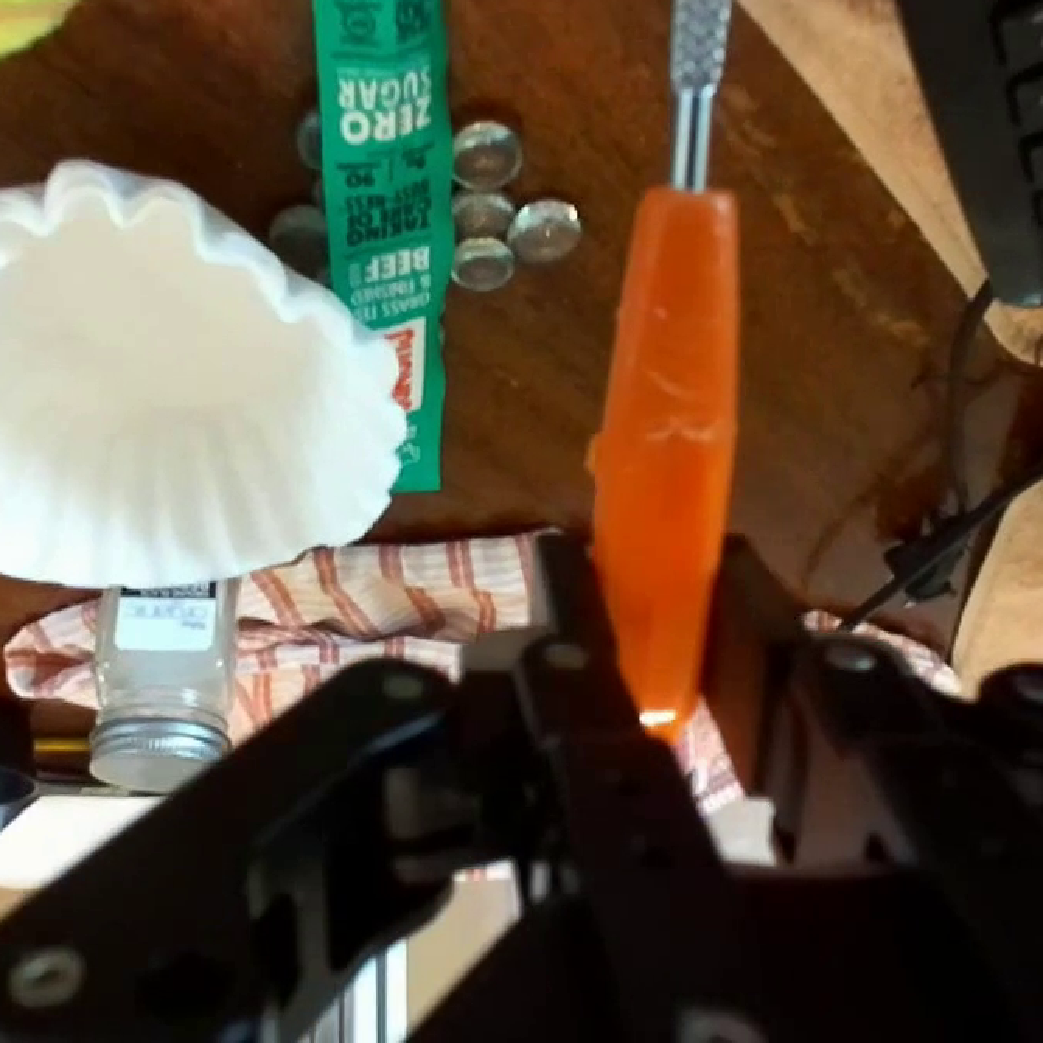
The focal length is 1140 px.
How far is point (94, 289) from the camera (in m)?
0.313
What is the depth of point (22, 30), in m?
0.191
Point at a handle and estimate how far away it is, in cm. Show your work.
Pixel: (666, 442)
Edges: (591, 453), (731, 470)
Size in pixels = sqrt((731 - 591)**2 + (470 - 453)**2) = 141 px
Real size ~ 1.9 cm
Depth = focal length * real size / size in pixels = 1140 * 1.9 / 141 = 15.4 cm
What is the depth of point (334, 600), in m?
0.472
